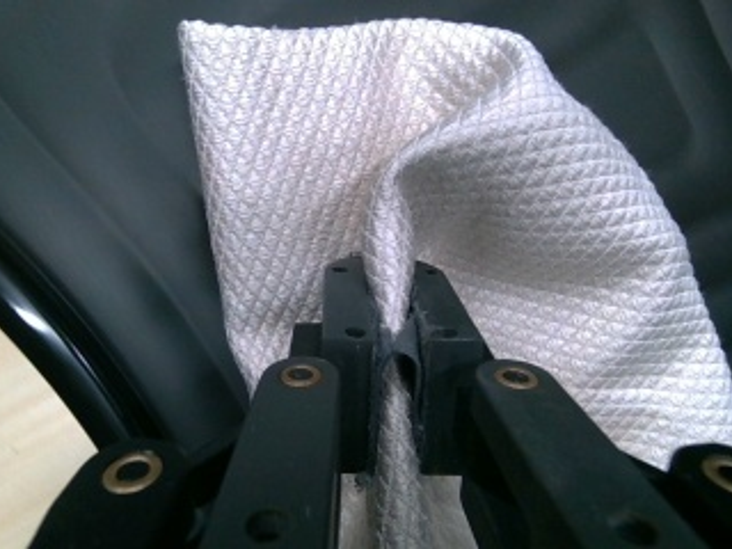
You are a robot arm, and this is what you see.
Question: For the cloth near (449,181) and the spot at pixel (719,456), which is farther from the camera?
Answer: cloth near (449,181)

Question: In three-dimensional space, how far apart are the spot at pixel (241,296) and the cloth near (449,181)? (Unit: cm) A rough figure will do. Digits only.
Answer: 6

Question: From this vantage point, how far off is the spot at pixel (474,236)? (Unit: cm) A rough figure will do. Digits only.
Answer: 13

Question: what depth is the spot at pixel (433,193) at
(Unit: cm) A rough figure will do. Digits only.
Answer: 12

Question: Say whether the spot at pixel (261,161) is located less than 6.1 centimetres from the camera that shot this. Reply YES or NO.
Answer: NO.

